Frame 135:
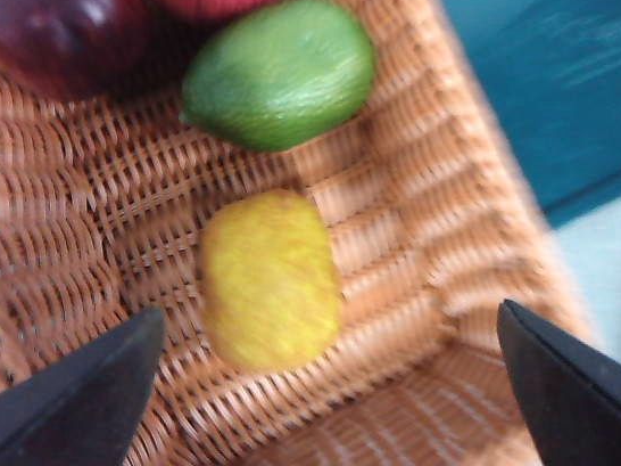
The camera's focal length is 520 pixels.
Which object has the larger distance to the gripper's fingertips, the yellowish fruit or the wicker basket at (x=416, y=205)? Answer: wicker basket
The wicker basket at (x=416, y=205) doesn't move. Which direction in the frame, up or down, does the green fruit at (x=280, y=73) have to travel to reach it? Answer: down
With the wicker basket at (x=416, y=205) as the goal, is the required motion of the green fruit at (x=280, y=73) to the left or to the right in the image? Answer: right
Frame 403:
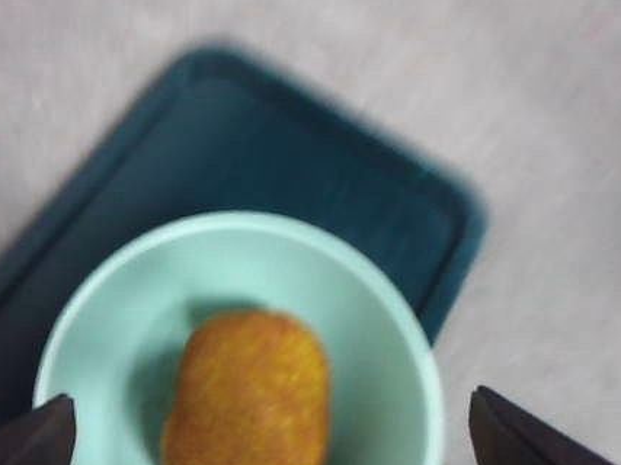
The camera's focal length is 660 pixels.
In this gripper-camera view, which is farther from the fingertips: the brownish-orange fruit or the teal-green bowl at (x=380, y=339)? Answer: teal-green bowl
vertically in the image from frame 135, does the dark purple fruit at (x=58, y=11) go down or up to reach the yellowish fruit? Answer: down
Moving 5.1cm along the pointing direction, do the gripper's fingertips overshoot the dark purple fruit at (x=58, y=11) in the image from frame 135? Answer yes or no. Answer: No
